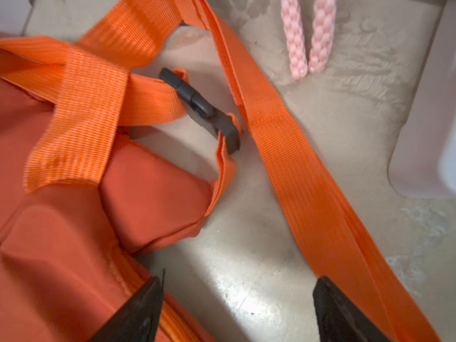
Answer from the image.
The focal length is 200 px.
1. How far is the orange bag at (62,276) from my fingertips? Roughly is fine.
0.11 meters.
